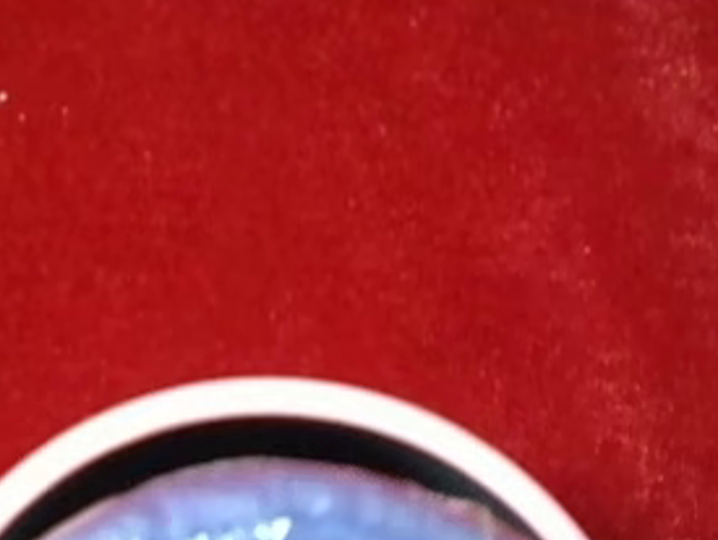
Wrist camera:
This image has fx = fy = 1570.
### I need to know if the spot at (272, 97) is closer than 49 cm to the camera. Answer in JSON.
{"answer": true}

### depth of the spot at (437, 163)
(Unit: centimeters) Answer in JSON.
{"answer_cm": 23.2}

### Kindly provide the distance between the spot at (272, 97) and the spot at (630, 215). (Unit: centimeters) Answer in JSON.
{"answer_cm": 5.5}

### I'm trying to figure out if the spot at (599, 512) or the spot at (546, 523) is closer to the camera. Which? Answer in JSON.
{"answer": "spot at (546, 523)"}

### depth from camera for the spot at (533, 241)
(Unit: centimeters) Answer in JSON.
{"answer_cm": 23.2}

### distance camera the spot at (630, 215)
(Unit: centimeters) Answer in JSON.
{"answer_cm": 23.4}

